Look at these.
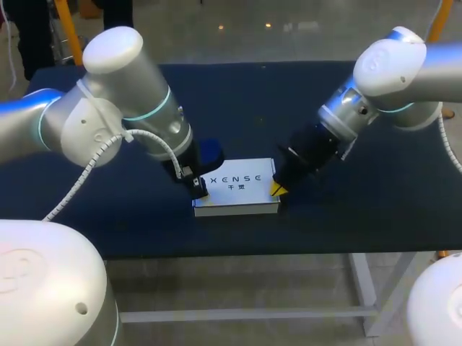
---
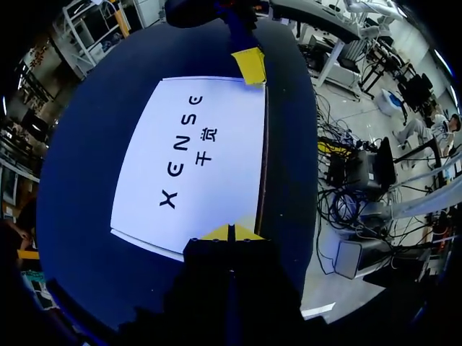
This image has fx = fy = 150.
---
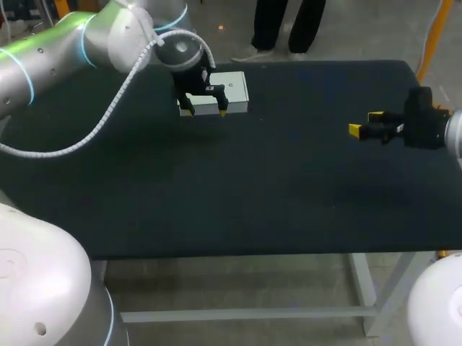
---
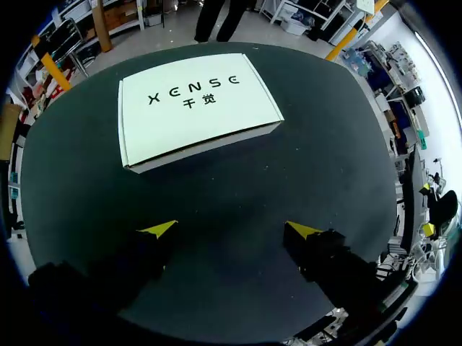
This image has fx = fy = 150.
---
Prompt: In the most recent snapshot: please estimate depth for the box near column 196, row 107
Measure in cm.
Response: 15.8 centimetres

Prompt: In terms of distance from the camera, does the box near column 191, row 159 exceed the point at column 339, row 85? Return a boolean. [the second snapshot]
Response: False

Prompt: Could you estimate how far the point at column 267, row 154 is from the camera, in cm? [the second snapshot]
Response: 17.4 centimetres

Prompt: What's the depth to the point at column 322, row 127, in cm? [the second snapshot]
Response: 104.7 centimetres

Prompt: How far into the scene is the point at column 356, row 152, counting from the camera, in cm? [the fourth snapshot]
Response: 26.7 centimetres

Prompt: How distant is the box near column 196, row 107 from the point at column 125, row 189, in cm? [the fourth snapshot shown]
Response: 14.0 centimetres

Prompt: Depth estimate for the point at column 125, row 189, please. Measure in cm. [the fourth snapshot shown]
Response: 16.4 centimetres

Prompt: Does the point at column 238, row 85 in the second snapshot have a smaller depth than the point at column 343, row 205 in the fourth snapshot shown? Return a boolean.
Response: True

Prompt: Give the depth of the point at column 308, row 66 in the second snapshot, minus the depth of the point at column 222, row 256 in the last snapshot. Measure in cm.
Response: 101.4 centimetres

